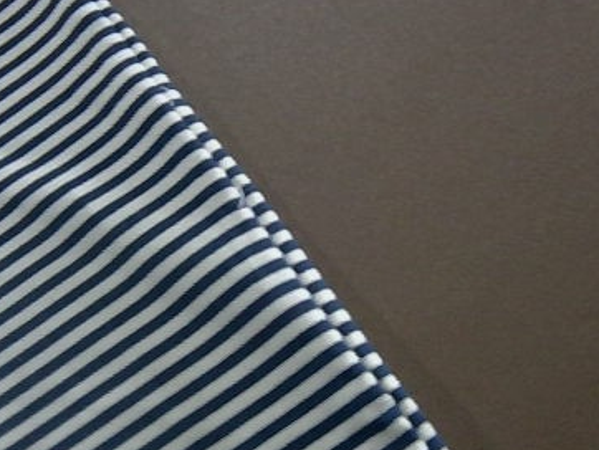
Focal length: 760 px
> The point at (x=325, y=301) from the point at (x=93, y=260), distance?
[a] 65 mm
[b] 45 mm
a
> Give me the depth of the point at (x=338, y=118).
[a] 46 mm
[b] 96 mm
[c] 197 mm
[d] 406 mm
c
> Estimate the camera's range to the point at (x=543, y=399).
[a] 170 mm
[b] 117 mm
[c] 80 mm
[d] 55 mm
a
